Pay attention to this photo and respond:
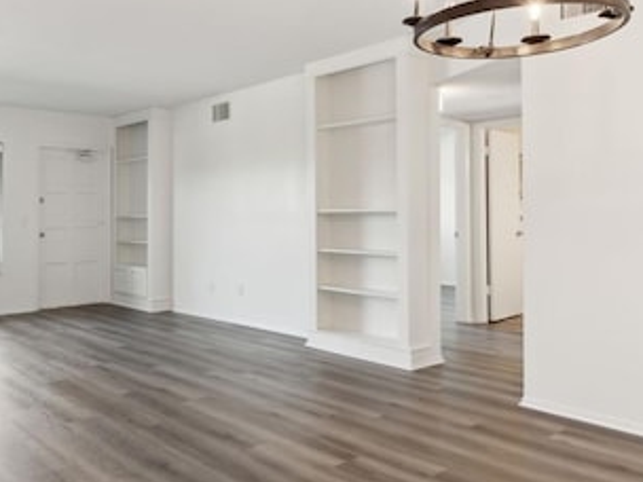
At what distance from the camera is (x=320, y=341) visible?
5735mm

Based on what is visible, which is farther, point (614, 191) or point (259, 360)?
point (259, 360)

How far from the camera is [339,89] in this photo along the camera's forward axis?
5792mm

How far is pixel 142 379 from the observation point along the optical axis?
15.1 ft

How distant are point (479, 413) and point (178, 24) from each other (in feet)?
10.9

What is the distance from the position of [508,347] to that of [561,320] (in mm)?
1972

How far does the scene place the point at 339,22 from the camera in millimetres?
4534

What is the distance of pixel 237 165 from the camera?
6888 mm

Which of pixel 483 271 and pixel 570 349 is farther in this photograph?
pixel 483 271

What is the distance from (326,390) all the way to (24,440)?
203 centimetres

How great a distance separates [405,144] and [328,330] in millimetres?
1841

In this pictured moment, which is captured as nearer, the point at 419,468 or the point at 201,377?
the point at 419,468

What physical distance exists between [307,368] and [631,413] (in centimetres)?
219

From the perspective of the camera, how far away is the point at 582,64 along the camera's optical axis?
396 cm

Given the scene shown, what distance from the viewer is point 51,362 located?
499 cm

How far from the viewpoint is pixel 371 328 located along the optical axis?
5714 mm

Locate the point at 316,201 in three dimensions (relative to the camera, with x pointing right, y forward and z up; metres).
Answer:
(-0.07, 5.75, 0.37)

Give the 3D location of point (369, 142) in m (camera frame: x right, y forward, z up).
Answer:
(0.40, 5.66, 0.89)

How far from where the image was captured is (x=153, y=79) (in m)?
6.07

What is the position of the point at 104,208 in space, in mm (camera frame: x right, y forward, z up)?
(-3058, 8389, 460)

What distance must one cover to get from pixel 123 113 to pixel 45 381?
15.1ft

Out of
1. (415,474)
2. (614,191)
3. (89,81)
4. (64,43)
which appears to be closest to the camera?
(415,474)

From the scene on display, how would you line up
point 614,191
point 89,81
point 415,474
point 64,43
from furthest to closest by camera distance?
1. point 89,81
2. point 64,43
3. point 614,191
4. point 415,474
